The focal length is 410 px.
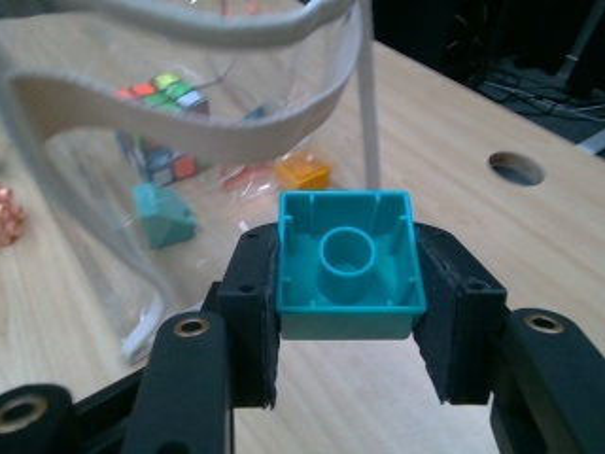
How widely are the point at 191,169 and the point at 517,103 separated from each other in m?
1.83

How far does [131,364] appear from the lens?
8.85 inches

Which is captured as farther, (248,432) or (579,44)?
(579,44)

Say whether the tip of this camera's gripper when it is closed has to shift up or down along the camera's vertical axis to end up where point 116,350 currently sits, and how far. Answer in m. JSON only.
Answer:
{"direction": "down", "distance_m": 0.061}

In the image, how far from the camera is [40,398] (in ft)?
0.18

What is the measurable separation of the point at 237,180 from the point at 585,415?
30.4 centimetres

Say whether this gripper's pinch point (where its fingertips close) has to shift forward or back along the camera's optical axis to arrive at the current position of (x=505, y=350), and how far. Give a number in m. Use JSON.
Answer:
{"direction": "back", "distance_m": 0.046}

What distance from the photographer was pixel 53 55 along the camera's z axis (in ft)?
1.50

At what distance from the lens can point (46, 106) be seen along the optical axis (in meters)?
0.12

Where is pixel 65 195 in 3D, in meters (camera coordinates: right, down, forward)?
(-0.081, -0.011, 0.140)

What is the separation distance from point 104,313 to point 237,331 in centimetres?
20.8

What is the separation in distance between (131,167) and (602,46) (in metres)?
2.10

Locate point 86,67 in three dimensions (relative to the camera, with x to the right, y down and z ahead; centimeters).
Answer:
(-23.4, -17.3, 44.6)

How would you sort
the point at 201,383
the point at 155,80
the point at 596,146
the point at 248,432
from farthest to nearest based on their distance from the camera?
the point at 596,146 → the point at 155,80 → the point at 248,432 → the point at 201,383

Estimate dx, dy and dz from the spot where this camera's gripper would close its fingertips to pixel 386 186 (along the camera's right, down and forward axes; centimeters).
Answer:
(5.9, -4.2, 22.9)

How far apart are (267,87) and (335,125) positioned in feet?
0.31

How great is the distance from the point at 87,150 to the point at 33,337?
17.5 cm

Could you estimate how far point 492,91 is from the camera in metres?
1.81

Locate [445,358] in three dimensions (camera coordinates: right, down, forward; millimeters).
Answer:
(26, 24, 73)

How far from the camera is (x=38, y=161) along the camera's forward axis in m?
0.13

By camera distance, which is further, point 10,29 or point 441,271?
point 10,29

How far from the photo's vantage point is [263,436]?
20.3 cm

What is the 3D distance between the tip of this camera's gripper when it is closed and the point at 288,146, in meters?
0.06

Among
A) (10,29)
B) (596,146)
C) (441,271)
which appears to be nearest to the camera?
(441,271)

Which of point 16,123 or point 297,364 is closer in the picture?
point 16,123

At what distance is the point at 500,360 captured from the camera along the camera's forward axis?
2.67 inches

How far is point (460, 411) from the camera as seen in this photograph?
216 mm
